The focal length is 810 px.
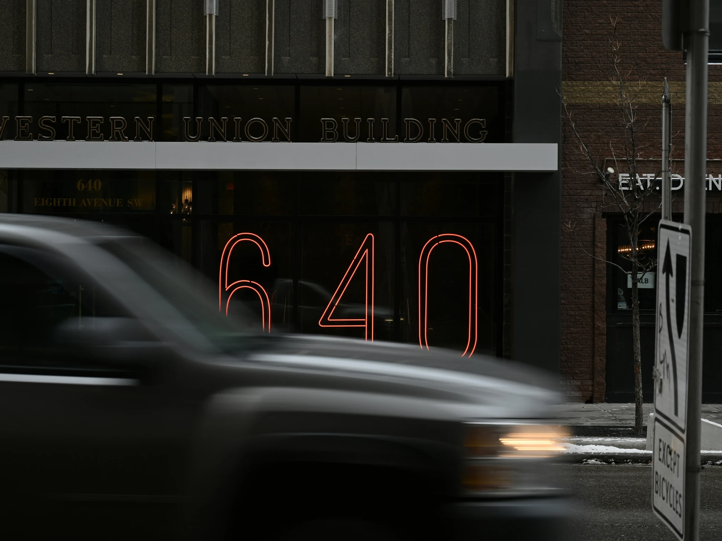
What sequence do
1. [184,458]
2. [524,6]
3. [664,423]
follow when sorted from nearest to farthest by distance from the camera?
[184,458], [664,423], [524,6]

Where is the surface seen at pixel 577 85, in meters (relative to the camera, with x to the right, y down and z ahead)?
(3.69, -3.15, 13.74)

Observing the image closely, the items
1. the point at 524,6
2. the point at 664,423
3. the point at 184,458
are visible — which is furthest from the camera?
the point at 524,6

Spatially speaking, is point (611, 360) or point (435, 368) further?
point (611, 360)

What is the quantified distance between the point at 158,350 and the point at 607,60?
12216 millimetres

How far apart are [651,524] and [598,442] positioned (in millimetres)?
3410

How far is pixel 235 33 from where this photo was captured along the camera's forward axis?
13.4m

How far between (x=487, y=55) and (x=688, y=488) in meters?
10.7

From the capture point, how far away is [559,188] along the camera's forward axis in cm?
1317

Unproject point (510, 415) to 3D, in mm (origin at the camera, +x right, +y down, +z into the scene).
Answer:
(623, 607, 3374)

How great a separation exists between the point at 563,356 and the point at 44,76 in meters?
9.97

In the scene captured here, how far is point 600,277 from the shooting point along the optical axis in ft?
44.7

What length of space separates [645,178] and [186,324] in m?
11.4

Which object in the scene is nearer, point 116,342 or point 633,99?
point 116,342

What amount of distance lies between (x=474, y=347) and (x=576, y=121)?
166 inches

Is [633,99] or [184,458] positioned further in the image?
[633,99]

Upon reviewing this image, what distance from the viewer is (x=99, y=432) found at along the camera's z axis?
3222 millimetres

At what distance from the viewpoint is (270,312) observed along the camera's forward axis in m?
13.8

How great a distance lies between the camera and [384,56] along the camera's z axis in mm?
13381

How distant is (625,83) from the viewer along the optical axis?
1370 centimetres

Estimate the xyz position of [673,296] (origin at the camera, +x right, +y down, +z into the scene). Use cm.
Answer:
(151, 13, 391)

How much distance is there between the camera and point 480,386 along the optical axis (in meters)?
3.53

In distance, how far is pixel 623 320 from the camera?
541 inches
